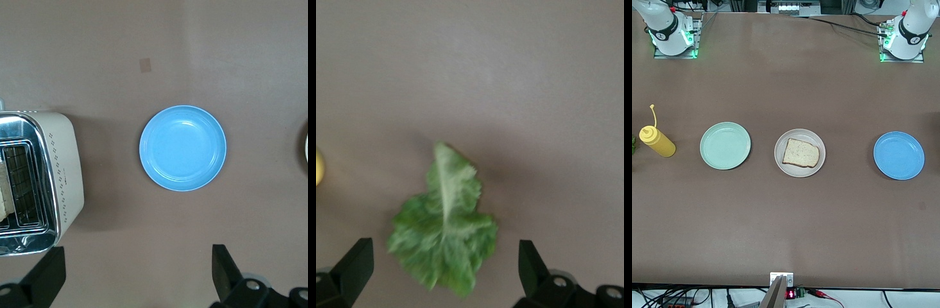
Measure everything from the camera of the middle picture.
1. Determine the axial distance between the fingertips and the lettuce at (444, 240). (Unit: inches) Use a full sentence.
The remaining forward travel before the fingers are even with the lettuce at (444, 240) is 3.9 inches.
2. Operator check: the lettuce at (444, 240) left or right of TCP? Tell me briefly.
Measured against the claw, the lettuce at (444, 240) lies left.
